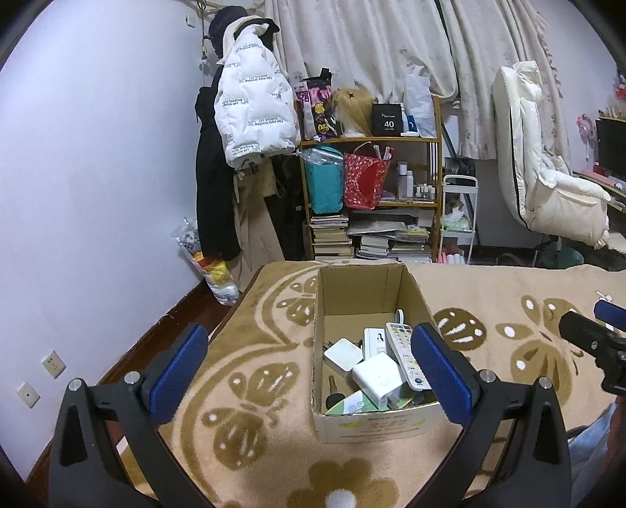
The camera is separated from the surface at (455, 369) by 6.6 cm.
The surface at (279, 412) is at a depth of 27.6 cm.
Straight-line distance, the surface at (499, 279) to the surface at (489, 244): 110.7 cm.
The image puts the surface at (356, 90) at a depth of 98.4 cm.
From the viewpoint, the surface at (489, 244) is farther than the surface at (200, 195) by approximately 27.6 cm.
